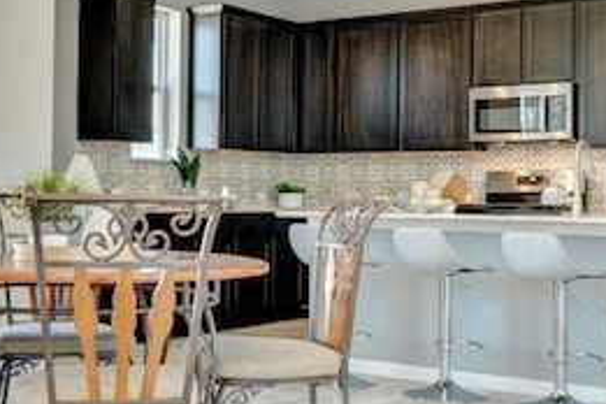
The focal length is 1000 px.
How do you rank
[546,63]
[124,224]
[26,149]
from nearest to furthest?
[124,224]
[26,149]
[546,63]

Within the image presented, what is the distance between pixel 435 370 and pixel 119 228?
3.56m

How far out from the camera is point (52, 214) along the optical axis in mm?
3174

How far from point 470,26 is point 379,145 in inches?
47.5

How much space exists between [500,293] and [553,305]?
12.8 inches

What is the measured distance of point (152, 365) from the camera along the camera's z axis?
2.56m

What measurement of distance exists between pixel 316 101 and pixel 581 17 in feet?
7.56

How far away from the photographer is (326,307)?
11.6ft

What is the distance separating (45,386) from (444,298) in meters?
3.14

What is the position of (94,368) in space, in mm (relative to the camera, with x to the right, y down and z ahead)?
(-530, 421, 2506)

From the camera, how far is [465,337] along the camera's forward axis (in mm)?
5713

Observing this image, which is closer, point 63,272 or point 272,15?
point 63,272

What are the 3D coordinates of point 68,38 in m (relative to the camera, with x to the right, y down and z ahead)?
(-1.61, -1.13, 6.76)

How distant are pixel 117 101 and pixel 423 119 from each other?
276 centimetres

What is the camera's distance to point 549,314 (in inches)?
215

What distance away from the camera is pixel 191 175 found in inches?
301

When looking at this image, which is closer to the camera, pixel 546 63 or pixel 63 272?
pixel 63 272

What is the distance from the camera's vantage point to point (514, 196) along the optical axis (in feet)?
26.1

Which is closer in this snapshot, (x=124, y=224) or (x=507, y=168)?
(x=124, y=224)

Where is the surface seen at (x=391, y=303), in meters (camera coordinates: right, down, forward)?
(0.50, 0.58, 5.91)

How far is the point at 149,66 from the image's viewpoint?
23.0ft

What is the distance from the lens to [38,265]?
242 centimetres

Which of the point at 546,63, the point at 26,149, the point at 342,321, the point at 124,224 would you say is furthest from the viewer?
the point at 546,63
